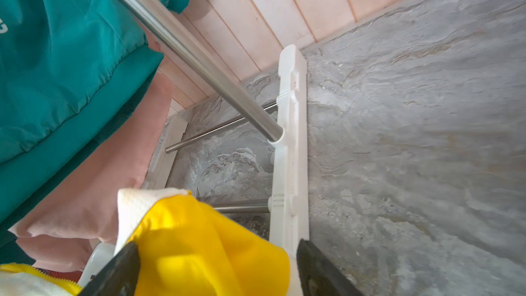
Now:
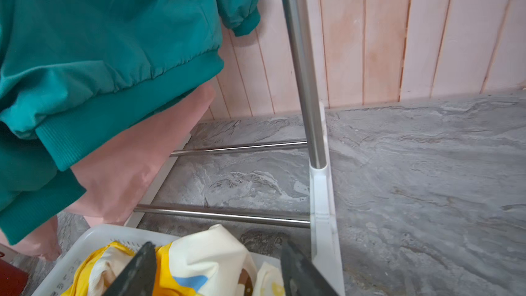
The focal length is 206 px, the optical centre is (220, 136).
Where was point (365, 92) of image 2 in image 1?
[352, 4]
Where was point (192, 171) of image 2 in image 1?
[188, 162]
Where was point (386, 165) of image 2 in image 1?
[372, 105]
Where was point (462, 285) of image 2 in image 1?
[452, 261]
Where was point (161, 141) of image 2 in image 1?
[139, 150]
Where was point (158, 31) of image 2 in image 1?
[64, 61]
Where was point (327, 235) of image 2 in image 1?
[281, 220]
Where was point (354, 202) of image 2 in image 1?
[330, 166]
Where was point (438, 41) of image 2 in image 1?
out of view
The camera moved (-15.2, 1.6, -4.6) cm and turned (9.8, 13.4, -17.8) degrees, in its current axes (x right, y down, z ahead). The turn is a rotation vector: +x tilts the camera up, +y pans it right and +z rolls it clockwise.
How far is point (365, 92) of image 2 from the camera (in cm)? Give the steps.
In image 1: (352, 4)
Lens distortion: small, but non-square pixels can throw off triangulation
Depth by eye ≈ 46.3 cm
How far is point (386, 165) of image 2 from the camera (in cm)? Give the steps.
In image 1: (372, 105)
Lens distortion: small
Without the rotation = (372, 105) rotated by (-9.8, -13.4, 17.8) degrees = (306, 177)
Disparity in x = 306 - 386 = -80 px
Pixels from centre = 306 - 220 = 86 px
Depth = (focal length * move right - pixels from centre * move ahead) / disparity = (206 * (-15.2) - 86 * (-4.6)) / (-80) = (-3131.2 - (-395.6)) / (-80) = -2735.6 / (-80) = 34.2 cm
